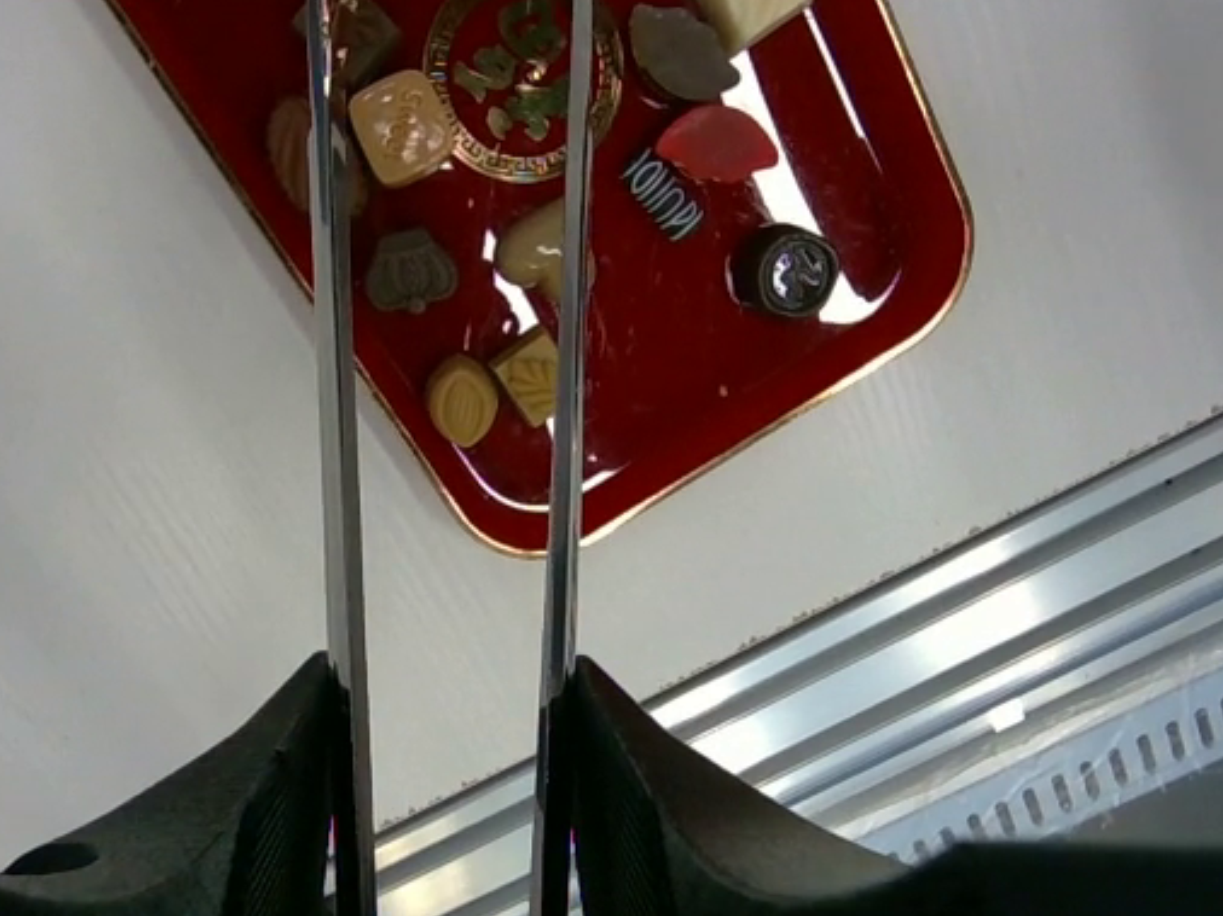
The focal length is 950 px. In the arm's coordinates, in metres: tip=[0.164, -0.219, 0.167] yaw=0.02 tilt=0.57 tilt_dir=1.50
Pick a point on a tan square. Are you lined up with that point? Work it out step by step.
Tan square: pixel (402, 126)
Going straight down, the gripper lands at: (427, 491)
Offset right in the image ≈ -0.005 m
Offset up in the image ≈ 0.098 m
Image right, in the arm's axes = (cos(yaw), sin(yaw)) = (cos(0.02), sin(0.02)) = (1.000, 0.020)
Image up, in the arm's axes = (-sin(yaw), cos(yaw)) = (-0.020, 1.000)
Move = offset right × image right + offset up × image up = -0.005 × (1.000, 0.020) + 0.098 × (-0.020, 1.000) = (-0.007, 0.098) m
New position = tip + move = (0.164, -0.219) + (-0.007, 0.098) = (0.157, -0.121) m
Distance to move = √((-0.007)² + 0.098²) = 0.098 m
Lined up (within 0.02 m)? 0.098 ≥ 0.02, so no
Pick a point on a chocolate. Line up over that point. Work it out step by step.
Chocolate: pixel (680, 54)
Going straight down, the gripper lands at: (427, 491)
Offset right in the image ≈ 0.067 m
Offset up in the image ≈ 0.117 m
Image right, in the arm's axes = (cos(yaw), sin(yaw)) = (cos(0.02), sin(0.02)) = (1.000, 0.020)
Image up, in the arm's axes = (-sin(yaw), cos(yaw)) = (-0.020, 1.000)
Move = offset right × image right + offset up × image up = 0.067 × (1.000, 0.020) + 0.117 × (-0.020, 1.000) = (0.065, 0.118) m
New position = tip + move = (0.164, -0.219) + (0.065, 0.118) = (0.229, -0.101) m
Distance to move = √(0.065² + 0.118²) = 0.135 m
Lined up before moving (within 0.02 m)? 0.135 ≥ 0.02, so no
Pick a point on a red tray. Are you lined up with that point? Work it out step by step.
Red tray: pixel (697, 375)
Going straight down, the gripper lands at: (427, 491)
Offset right in the image ≈ 0.083 m
Offset up in the image ≈ 0.031 m
Image right, in the arm's axes = (cos(yaw), sin(yaw)) = (cos(0.02), sin(0.02)) = (1.000, 0.020)
Image up, in the arm's axes = (-sin(yaw), cos(yaw)) = (-0.020, 1.000)
Move = offset right × image right + offset up × image up = 0.083 × (1.000, 0.020) + 0.031 × (-0.020, 1.000) = (0.082, 0.033) m
New position = tip + move = (0.164, -0.219) + (0.082, 0.033) = (0.246, -0.186) m
Distance to move = √(0.082² + 0.033²) = 0.088 m
Lined up (within 0.02 m)? 0.088 ≥ 0.02, so no
